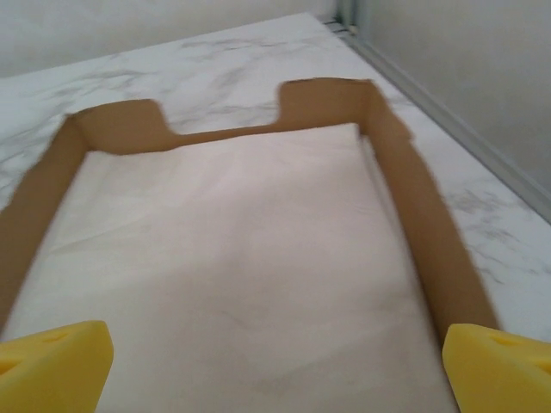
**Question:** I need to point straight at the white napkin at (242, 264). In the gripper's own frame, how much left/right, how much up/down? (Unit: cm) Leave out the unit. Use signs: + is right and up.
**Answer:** (-1.9, -3.0)

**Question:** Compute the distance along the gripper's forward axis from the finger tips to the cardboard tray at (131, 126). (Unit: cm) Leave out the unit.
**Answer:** 16.8

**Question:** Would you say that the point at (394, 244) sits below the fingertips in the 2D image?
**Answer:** no

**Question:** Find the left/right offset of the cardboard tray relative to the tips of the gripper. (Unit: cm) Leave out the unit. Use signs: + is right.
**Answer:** -10.3

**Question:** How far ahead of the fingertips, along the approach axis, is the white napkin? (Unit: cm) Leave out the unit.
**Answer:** 8.2

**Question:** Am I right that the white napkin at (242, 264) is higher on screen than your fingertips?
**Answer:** yes

